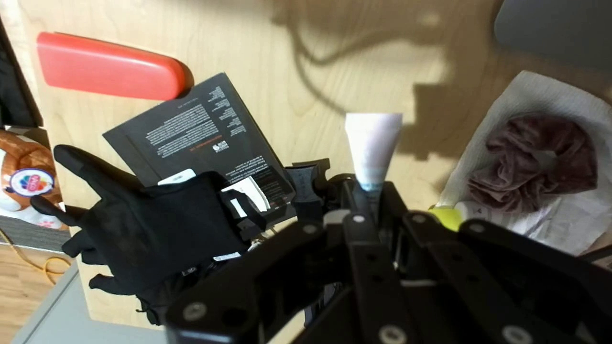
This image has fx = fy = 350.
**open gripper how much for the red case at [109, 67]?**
Roughly 4.1 cm.

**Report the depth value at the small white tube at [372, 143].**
Depth: 15.8 cm.

